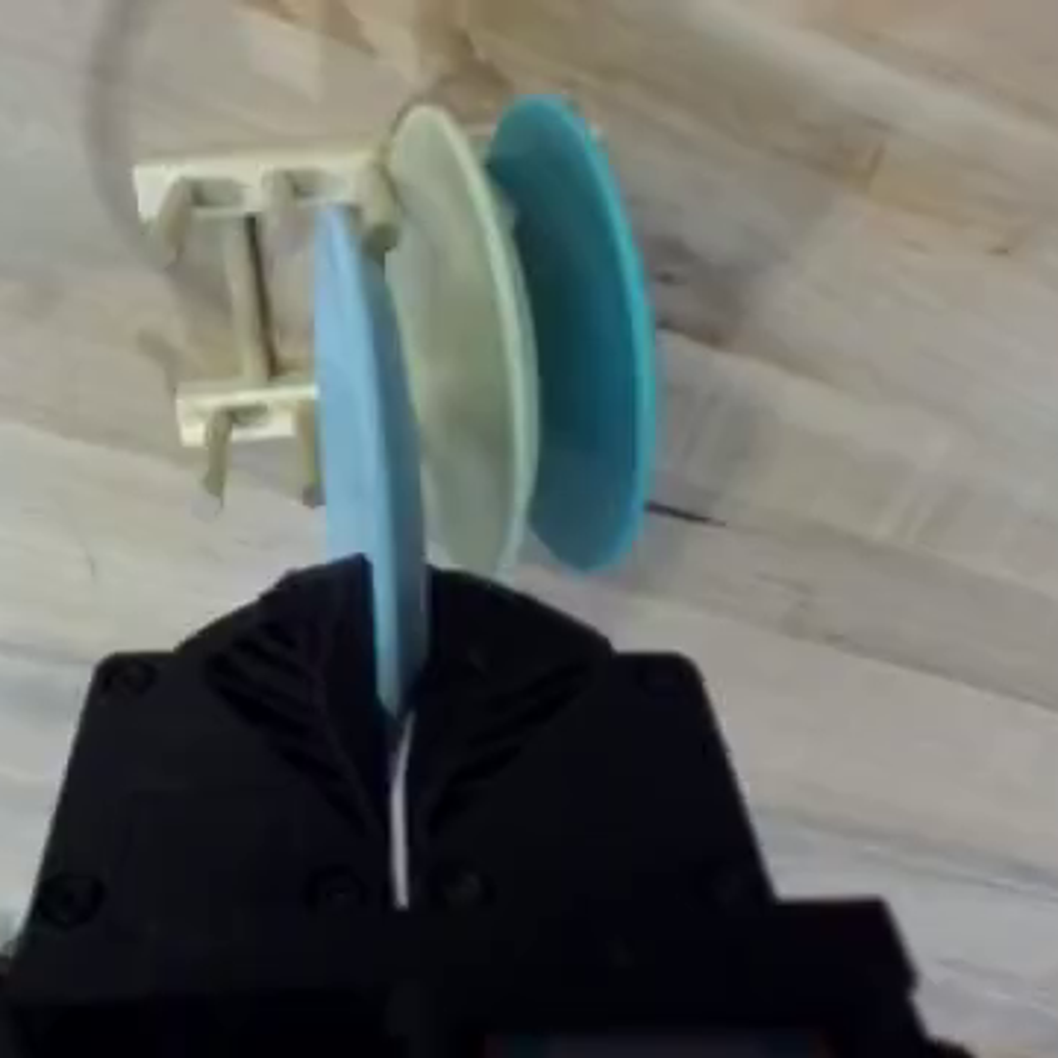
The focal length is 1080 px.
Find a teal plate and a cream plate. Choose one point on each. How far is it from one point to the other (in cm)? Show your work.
Teal plate: pixel (589, 310), depth ≈ 22.5 cm
Cream plate: pixel (459, 324), depth ≈ 24.0 cm
Offset in the image plane ≈ 2.6 cm
Depth offset = 24.0 - 22.5 = 1.5 cm
Straight-line distance = √(offset in the image plane² + depth offset²) = √(2.6² + 1.5²) = 3.0 cm
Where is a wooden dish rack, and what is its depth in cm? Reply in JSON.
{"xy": [251, 330], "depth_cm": 31.8}
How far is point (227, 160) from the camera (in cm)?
28.8
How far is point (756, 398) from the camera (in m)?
0.34
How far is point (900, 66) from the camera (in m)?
0.30
